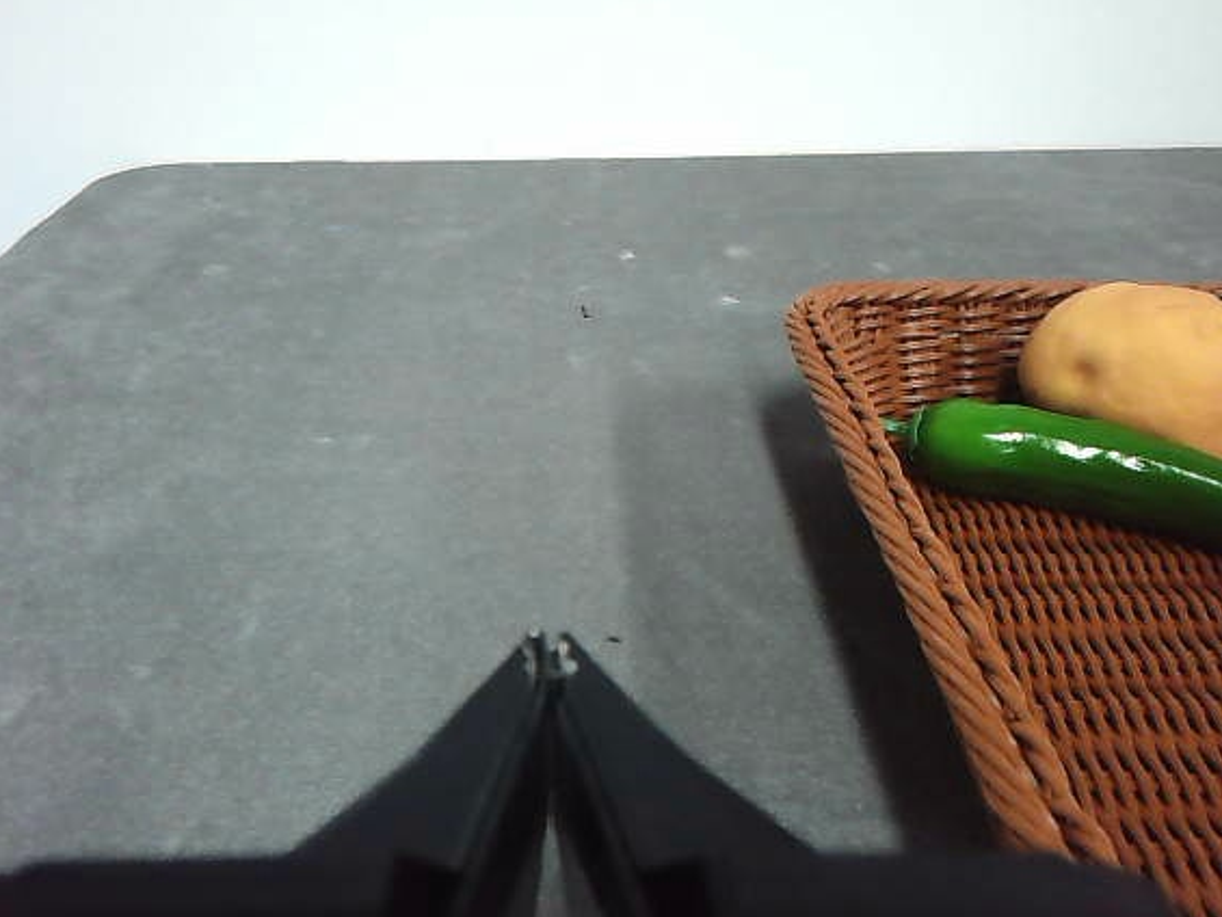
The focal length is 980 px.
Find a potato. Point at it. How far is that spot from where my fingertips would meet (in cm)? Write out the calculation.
Where the fingertips would meet: at (547, 666), depth ≈ 13.3 cm
Potato: at (1130, 353), depth ≈ 32.8 cm
Ahead = object depth - fingertip depth = 32.8 - 13.3 = 19.5 cm
Right of the fingertips ≈ 19.3 cm
Down from the fingertips ≈ -6.5 cm
Distance = sqrt(ahead^2 + right^2 + down^2) = sqrt(19.5^2 + 19.3^2 + (-6.5)^2) = 28.2 cm
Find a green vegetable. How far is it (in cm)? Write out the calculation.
Position in the image: (1117, 472)
Edges: (1050, 504), (1069, 415)
Apparent size = sqrt((1069 - 1050)^2 + (504 - 415)^2) = 91 px
Real size ≈ 3.1 cm
Distance = focal length * real size / apparent size = 980 * 3.1 / 91 = 33.4 cm
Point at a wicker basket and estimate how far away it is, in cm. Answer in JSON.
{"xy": [1073, 630], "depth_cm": 29.5}
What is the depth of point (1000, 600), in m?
0.307
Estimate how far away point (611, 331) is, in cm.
49.6
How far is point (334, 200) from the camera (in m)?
0.675
